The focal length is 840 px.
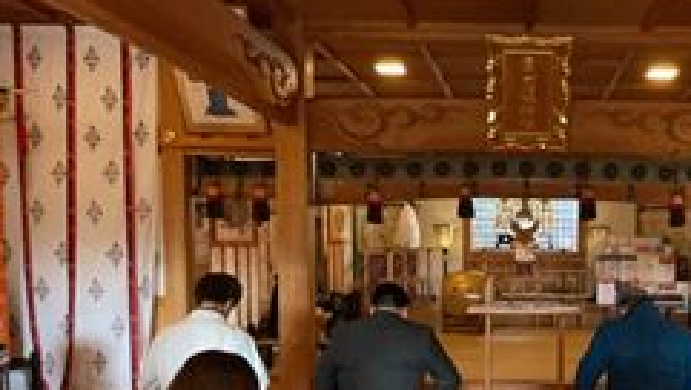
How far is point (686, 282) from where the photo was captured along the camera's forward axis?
1325 cm

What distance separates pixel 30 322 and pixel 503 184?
398cm

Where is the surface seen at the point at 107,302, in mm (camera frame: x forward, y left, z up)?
(7320, 1851, -899)

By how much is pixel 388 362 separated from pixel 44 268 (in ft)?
14.1

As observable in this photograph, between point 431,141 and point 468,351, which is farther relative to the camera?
point 468,351

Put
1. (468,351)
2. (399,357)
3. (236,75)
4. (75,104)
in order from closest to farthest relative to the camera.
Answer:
(399,357)
(236,75)
(75,104)
(468,351)

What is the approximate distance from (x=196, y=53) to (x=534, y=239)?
1129cm

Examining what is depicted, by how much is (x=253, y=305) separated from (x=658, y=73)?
5.49 metres

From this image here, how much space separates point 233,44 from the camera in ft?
15.5

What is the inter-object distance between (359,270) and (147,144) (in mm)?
7865

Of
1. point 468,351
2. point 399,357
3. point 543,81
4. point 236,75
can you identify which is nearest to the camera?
point 399,357

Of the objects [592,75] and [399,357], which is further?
[592,75]

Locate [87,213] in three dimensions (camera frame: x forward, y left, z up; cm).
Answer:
(739, 199, -19)

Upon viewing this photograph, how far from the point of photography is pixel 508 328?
11.9 metres

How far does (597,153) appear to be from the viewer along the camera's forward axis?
635 centimetres

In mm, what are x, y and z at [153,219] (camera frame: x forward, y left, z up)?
(7266, 1472, -225)

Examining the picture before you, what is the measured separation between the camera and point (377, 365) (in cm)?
400

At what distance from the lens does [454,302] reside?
40.8 feet

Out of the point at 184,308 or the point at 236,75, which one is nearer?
the point at 236,75

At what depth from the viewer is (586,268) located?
1474 centimetres

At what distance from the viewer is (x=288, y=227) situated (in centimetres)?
662

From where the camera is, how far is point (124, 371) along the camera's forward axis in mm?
7261

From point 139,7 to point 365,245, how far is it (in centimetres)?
1206
